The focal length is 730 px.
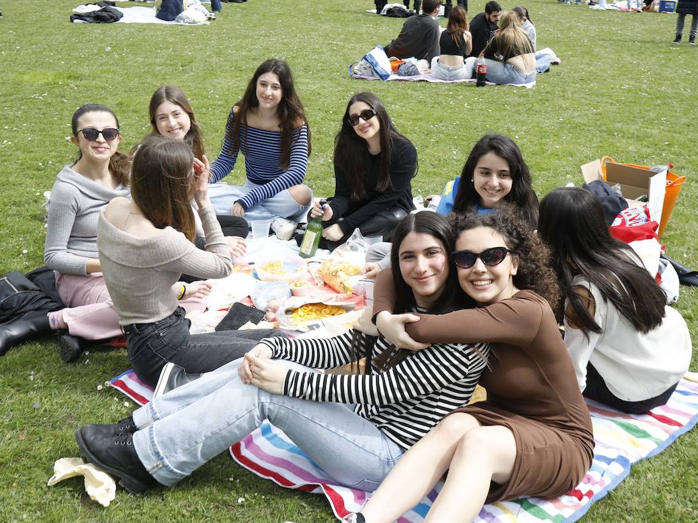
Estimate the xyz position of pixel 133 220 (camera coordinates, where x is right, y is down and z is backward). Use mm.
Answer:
(-1124, -213, -3853)

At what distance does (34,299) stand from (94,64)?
885cm

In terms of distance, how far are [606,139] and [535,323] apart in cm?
706

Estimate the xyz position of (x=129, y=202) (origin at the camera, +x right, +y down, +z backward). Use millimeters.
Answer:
(-1171, -316, -3955)

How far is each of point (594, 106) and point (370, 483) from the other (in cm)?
904

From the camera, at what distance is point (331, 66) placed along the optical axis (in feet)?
43.0

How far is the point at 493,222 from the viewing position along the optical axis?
10.7 ft

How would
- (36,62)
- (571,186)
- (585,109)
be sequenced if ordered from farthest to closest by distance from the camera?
(36,62)
(585,109)
(571,186)

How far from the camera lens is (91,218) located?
4964 mm

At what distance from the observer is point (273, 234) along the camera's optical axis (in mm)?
6506

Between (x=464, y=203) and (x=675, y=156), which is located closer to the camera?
(x=464, y=203)

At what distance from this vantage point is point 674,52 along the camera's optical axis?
15.4m

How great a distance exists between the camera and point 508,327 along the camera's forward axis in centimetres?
299

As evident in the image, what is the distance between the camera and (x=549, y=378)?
10.3 ft

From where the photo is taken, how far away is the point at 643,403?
392 cm

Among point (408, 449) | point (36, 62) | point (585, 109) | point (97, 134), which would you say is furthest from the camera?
point (36, 62)

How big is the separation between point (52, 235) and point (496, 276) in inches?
121

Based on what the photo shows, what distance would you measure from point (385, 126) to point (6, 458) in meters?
3.61

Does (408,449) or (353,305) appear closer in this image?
(408,449)

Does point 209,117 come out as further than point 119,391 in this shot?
Yes

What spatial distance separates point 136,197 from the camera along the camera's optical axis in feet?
12.7

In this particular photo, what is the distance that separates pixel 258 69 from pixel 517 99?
6061 millimetres

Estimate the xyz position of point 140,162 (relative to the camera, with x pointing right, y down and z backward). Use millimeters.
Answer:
(-1076, -512, -3811)
